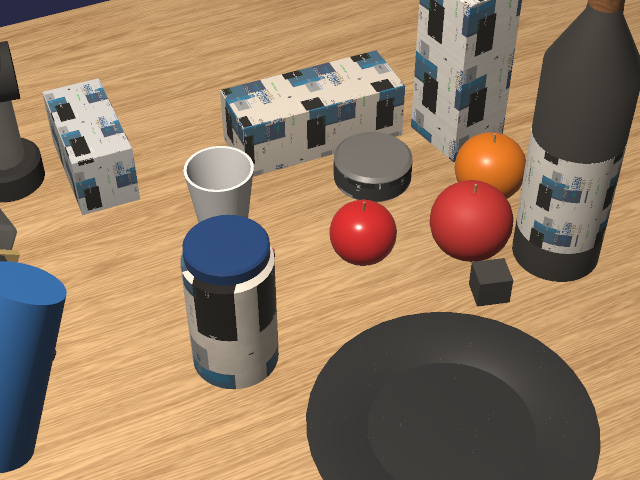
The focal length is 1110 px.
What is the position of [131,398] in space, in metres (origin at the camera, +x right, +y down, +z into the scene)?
(-0.171, 0.144, 1.010)

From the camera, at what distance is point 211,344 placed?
0.970 meters

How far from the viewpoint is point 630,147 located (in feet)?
4.134

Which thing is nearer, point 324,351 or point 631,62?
point 631,62

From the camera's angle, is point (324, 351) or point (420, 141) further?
point (420, 141)

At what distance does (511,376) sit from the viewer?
3.340 ft

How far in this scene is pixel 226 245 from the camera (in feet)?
3.060

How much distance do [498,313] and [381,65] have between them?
335mm

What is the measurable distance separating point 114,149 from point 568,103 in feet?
1.526

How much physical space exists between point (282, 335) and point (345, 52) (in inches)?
18.50

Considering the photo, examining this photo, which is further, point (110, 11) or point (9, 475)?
point (110, 11)

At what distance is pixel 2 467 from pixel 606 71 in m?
0.592

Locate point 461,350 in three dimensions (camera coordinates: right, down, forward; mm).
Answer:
(132, 103, 1038)

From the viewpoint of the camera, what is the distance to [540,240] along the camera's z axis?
1.083 meters

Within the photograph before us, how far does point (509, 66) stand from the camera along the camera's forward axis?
3.927ft

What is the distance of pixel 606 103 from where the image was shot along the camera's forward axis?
955mm

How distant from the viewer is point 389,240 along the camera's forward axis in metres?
1.097
